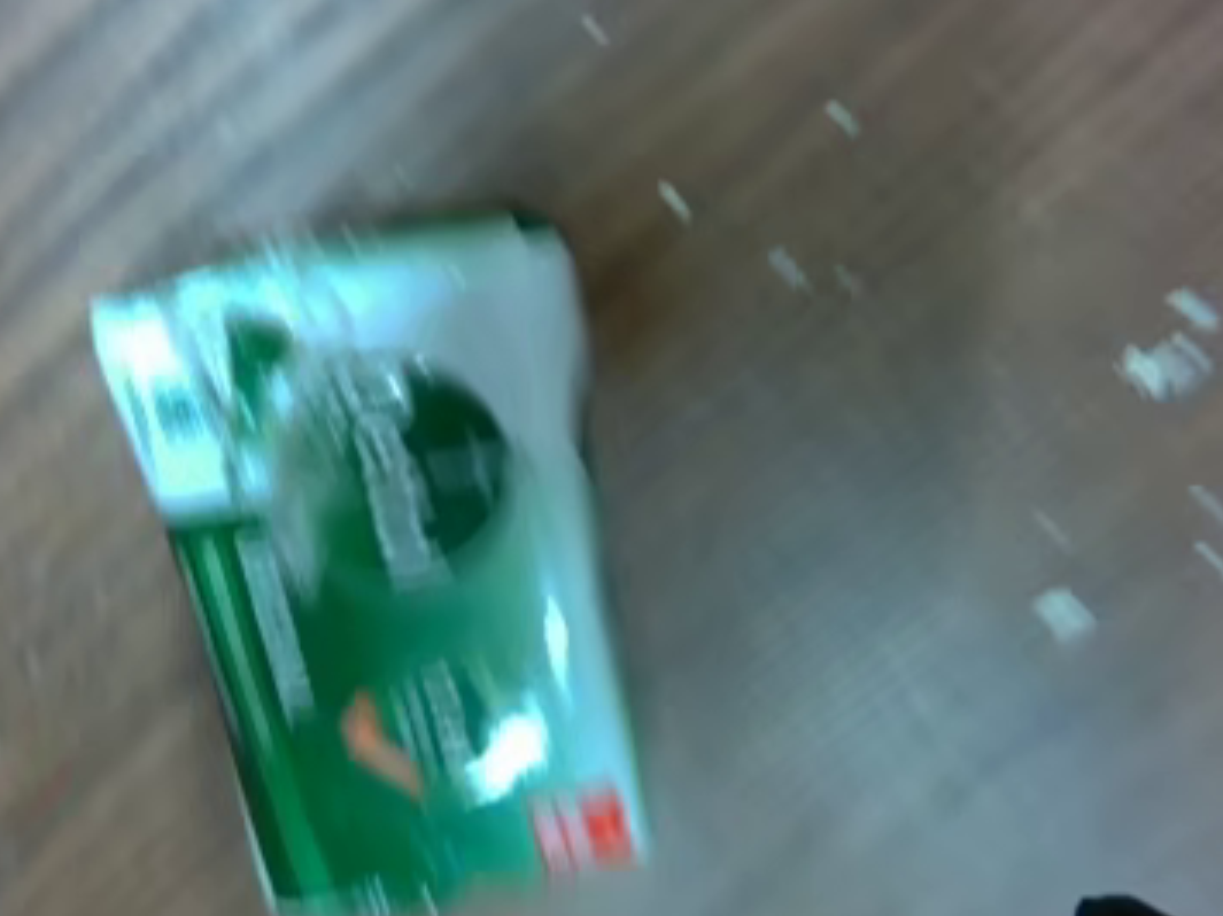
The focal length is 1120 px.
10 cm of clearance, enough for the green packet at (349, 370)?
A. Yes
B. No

A. Yes

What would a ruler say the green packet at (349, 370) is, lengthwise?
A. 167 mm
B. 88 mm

B. 88 mm

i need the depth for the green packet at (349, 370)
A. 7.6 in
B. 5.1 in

B. 5.1 in

